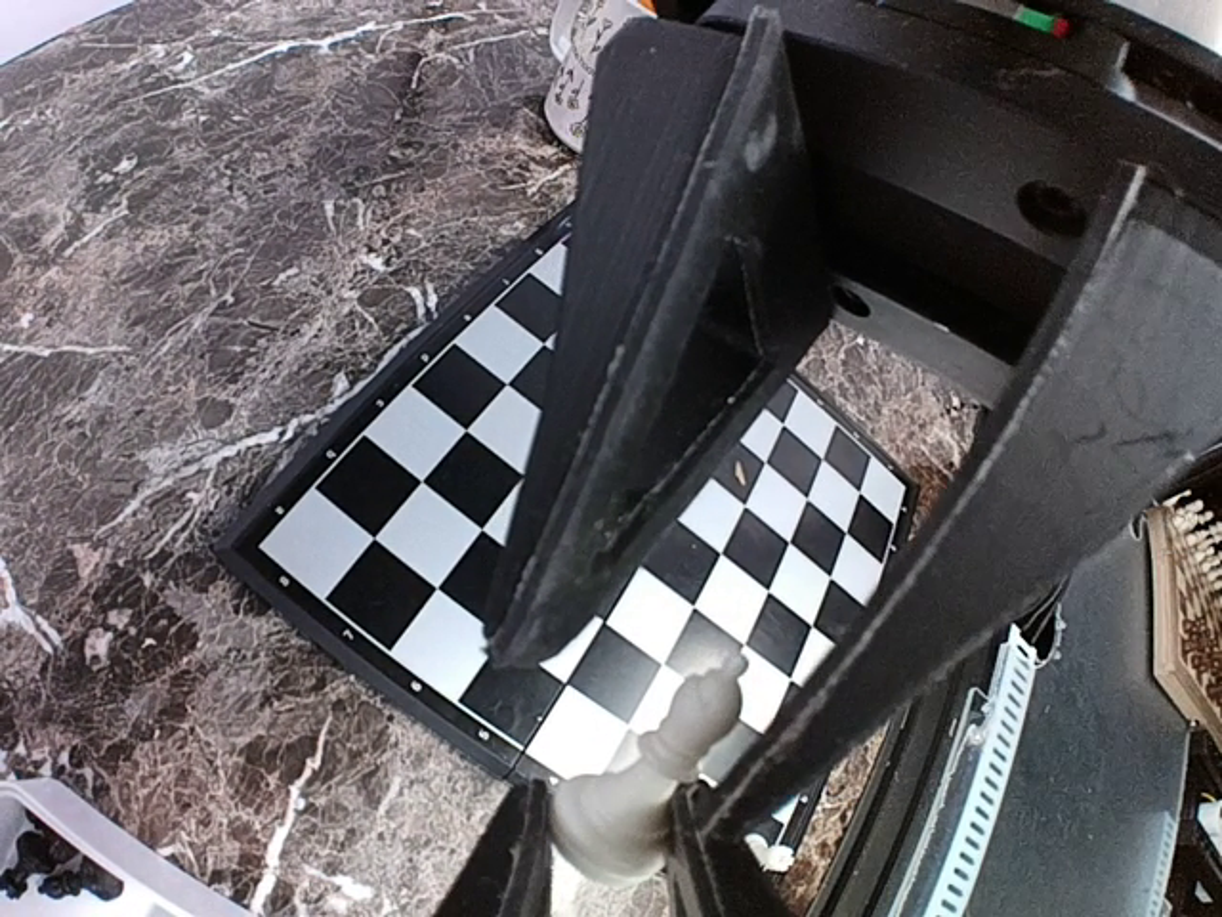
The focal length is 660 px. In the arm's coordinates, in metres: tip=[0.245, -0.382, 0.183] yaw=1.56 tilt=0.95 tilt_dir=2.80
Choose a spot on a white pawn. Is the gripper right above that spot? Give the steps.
White pawn: pixel (608, 816)
Spot straight below the gripper: (610, 808)
Error right in the image ≈ -0.005 m
Error up in the image ≈ 0.000 m
Image right, in the arm's axes = (cos(yaw), sin(yaw)) = (cos(1.56), sin(1.56)) = (0.011, 1.000)
Image up, in the arm's axes = (-sin(yaw), cos(yaw)) = (-1.000, 0.011)
Move = error right · image right + error up · image up = -0.005 · (0.011, 1.000) + 0.000 · (-1.000, 0.011) = (0.000, -0.005) m
Goal = tip + move = (0.245, -0.382) + (0.000, -0.005) = (0.245, -0.387) m
Distance to move = √(0.000² + (-0.005)²) = 0.005 m
Lined up (within 0.02 m)? 0.005 < 0.02, so yes
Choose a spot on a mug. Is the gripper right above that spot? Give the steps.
Mug: pixel (583, 27)
Spot straight below the gripper: (610, 808)
Error right in the image ≈ 0.029 m (measured in the arm's xy plane; from this camera angle, the point appears left of the landing spot)
Error up in the image ≈ 0.398 m
Image right, in the arm's axes = (cos(yaw), sin(yaw)) = (cos(1.56), sin(1.56)) = (0.011, 1.000)
Image up, in the arm's axes = (-sin(yaw), cos(yaw)) = (-1.000, 0.011)
Move = error right · image right + error up · image up = 0.029 · (0.011, 1.000) + 0.398 · (-1.000, 0.011) = (-0.398, 0.033) m
Goal = tip + move = (0.245, -0.382) + (-0.398, 0.033) = (-0.153, -0.349) m
Distance to move = √((-0.398)² + 0.033²) = 0.399 m
Lined up (within 0.02 m)? 0.399 ≥ 0.02, so no
